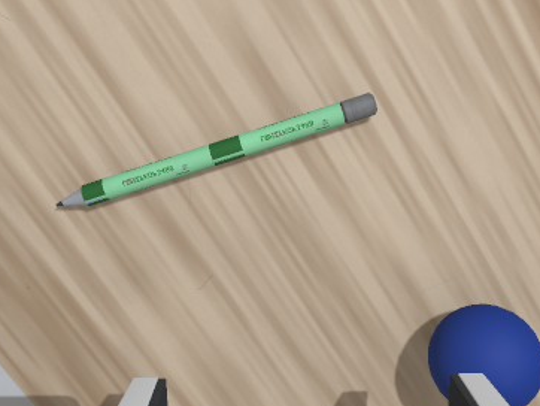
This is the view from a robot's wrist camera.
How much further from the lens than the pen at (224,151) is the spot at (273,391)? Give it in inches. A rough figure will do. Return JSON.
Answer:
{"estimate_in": 1}
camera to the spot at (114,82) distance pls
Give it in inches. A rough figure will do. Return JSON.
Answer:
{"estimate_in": 8}
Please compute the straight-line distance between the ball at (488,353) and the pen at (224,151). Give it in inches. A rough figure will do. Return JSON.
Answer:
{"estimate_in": 4}
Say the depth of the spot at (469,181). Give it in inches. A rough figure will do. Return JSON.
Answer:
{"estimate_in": 8}
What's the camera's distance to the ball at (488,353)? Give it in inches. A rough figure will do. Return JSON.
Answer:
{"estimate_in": 7}
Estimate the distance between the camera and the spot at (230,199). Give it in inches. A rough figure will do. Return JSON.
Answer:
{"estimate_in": 8}
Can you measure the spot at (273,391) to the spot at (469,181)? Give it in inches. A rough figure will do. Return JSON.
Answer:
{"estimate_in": 4}
